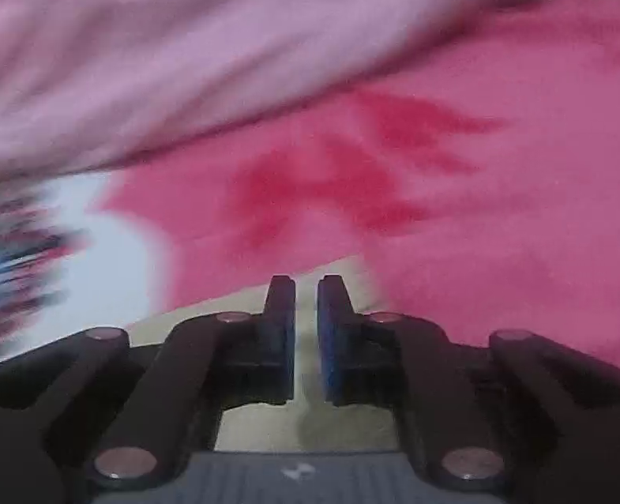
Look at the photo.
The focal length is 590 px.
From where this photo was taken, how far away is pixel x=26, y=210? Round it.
0.29 m
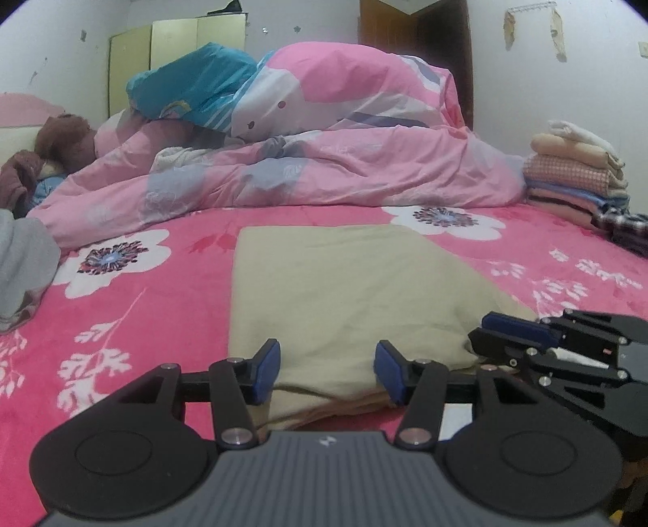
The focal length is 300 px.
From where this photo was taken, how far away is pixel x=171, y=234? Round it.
0.49 m
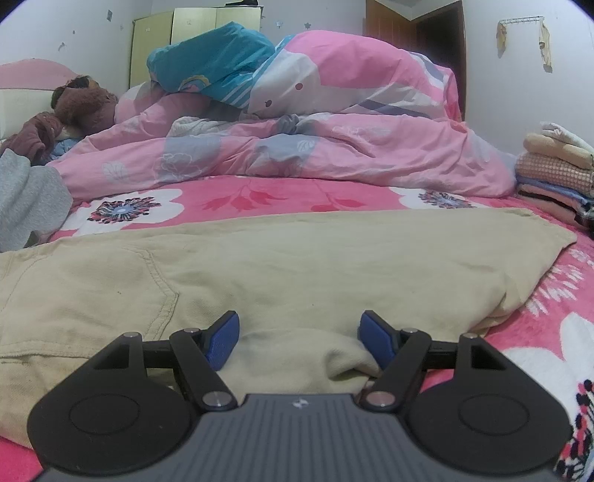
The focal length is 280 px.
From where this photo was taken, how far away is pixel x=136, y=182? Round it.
0.48 m
